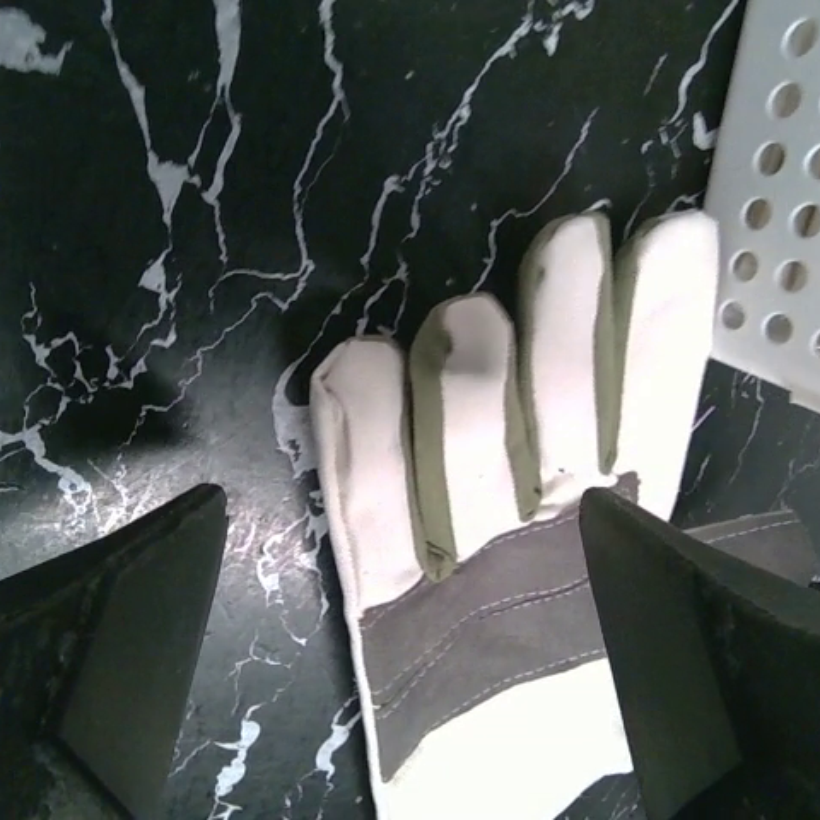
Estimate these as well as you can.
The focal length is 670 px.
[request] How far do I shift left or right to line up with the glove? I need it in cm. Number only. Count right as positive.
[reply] 1.7
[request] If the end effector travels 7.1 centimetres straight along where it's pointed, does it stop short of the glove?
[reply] no
